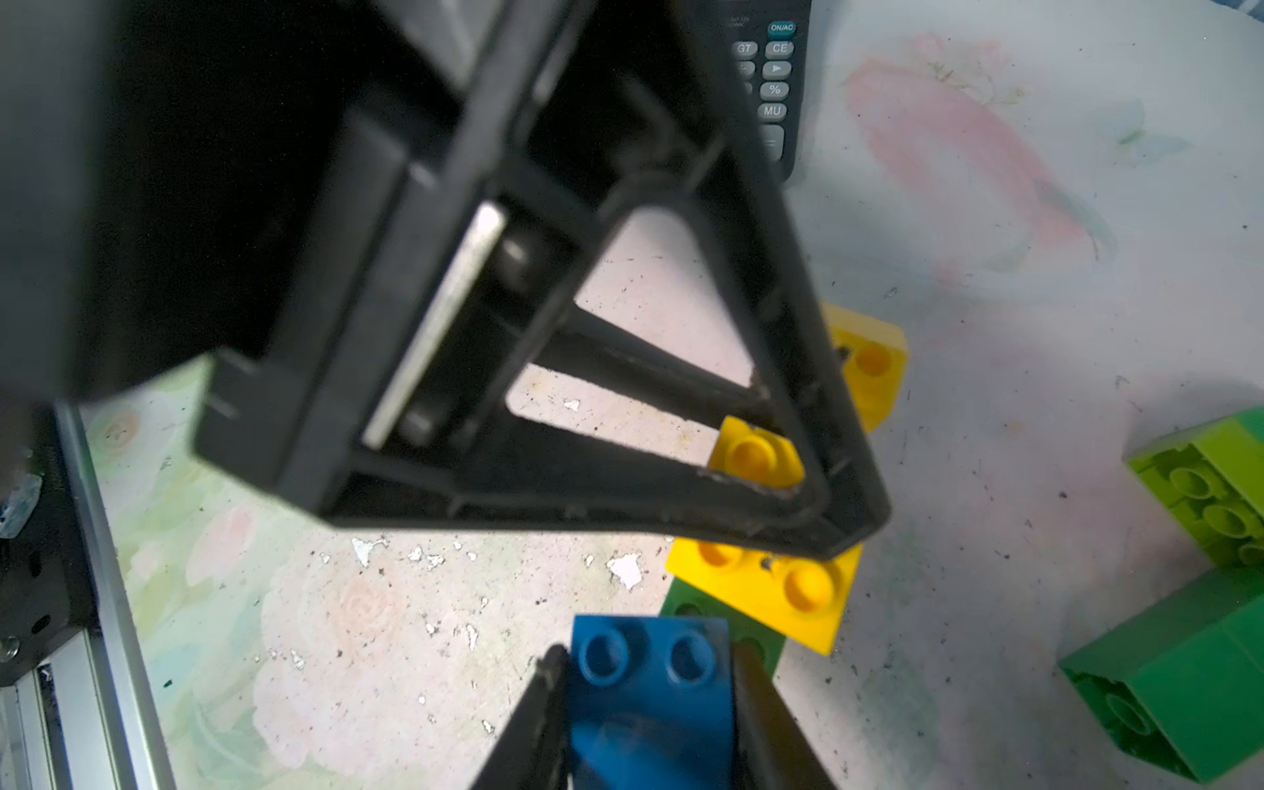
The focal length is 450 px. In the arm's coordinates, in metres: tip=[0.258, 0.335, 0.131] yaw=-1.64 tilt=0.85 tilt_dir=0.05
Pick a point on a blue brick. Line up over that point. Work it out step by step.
Blue brick: pixel (650, 687)
Going straight down, the gripper lands at: (641, 663)
Error right in the picture ~ 0.004 m
Error up in the picture ~ -0.002 m
Picture right, in the arm's axes = (cos(yaw), sin(yaw)) = (cos(-1.64), sin(-1.64)) = (-0.069, -0.998)
Picture up, in the arm's axes = (-sin(yaw), cos(yaw)) = (0.998, -0.069)
Move = error right * picture right + error up * picture up = 0.004 * (-0.069, -0.998) + (-0.002) * (0.998, -0.069) = (-0.002, -0.004) m
Target = tip + move = (0.258, 0.335) + (-0.002, -0.004) = (0.256, 0.331) m
Distance to move = sqrt((-0.002)**2 + (-0.004)**2) = 0.004 m
Lined up before moving (within 0.02 m)? 0.004 < 0.02, so yes
